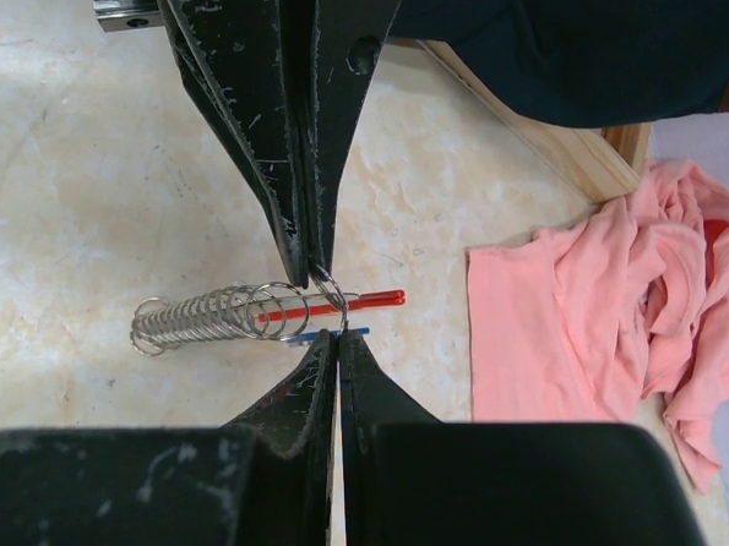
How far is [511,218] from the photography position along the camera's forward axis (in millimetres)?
441

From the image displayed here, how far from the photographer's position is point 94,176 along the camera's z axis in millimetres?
265

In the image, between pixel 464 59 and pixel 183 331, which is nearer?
pixel 183 331

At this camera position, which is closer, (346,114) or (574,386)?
(346,114)

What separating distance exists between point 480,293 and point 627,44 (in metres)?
0.204

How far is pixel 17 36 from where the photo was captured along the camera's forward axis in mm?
255

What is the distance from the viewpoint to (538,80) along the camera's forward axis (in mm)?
382

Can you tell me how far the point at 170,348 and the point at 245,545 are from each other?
0.260 meters

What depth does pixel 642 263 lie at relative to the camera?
17.96 inches

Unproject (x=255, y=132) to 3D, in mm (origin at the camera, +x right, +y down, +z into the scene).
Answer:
(-25, -33, 111)

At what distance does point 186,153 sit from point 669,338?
48.7cm

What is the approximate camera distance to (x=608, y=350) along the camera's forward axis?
1.465ft

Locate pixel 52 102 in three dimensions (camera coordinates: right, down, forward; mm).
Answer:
(-173, -94, 259)

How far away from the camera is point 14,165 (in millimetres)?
245

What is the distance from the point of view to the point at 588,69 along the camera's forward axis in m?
0.353

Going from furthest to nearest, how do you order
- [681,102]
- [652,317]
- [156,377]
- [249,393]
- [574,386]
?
[652,317], [574,386], [681,102], [249,393], [156,377]

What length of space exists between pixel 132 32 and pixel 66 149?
0.285 ft

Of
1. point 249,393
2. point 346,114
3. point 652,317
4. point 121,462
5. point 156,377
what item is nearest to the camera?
point 121,462

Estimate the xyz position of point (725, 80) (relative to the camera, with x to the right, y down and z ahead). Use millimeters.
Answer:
(227, -121, 304)

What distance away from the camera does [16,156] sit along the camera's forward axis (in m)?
0.246

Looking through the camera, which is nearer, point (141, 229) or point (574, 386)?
point (141, 229)

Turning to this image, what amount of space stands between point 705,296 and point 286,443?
1.827 feet
